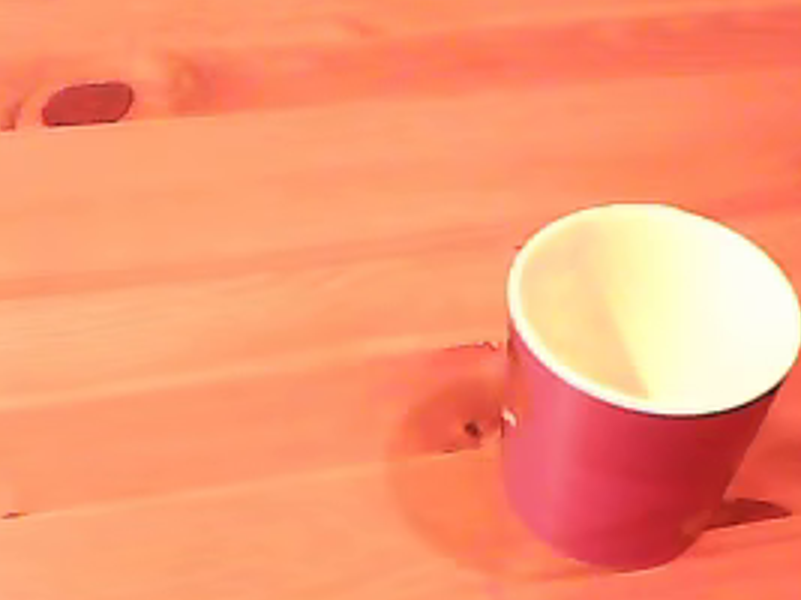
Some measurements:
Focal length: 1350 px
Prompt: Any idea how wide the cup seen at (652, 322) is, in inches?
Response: I'd estimate 2.9 in.

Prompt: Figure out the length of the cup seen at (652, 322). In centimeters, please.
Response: It's about 10.8 cm long.

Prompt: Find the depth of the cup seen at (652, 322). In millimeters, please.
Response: 428 mm or so.

